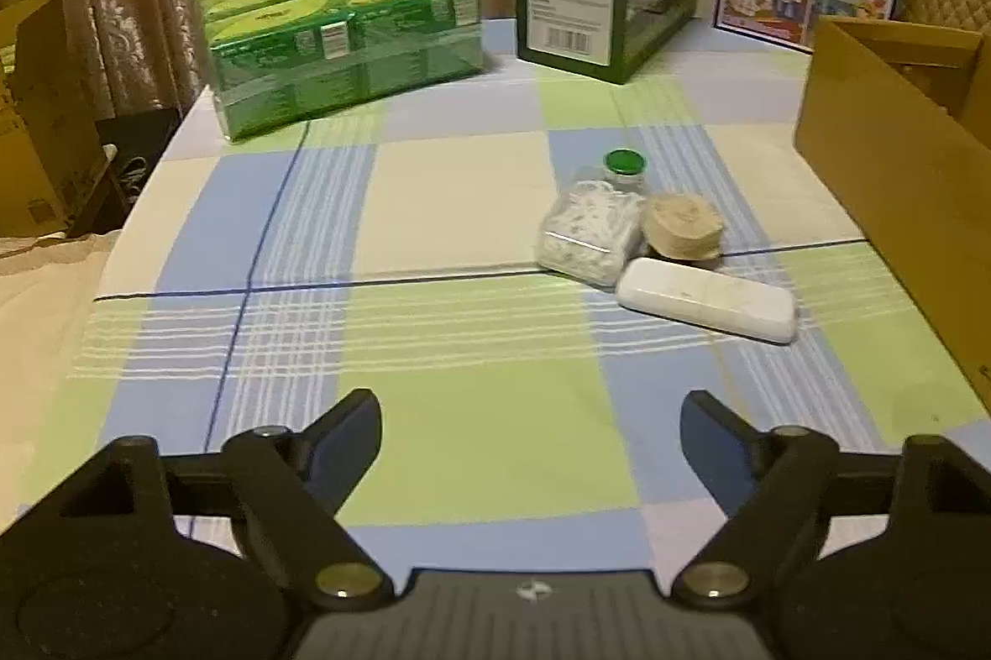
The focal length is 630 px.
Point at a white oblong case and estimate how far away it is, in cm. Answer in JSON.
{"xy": [707, 300], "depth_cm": 36.9}
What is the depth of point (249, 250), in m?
0.418
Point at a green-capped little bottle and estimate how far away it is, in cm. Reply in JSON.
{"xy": [623, 165], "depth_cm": 45.0}
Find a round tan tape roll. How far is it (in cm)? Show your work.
Pixel: (686, 228)
Edge pixels: (643, 222), (724, 233)
Span in the image = sqrt((724 - 643)**2 + (233 - 222)**2) = 82 px
Actual span ~ 5.4 cm
Distance = focal length * actual span / span in the image = 630 * 5.4 / 82 = 41.5 cm
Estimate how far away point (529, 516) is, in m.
0.275
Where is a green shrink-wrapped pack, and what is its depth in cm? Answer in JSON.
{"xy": [340, 38], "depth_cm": 52.3}
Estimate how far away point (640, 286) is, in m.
0.382
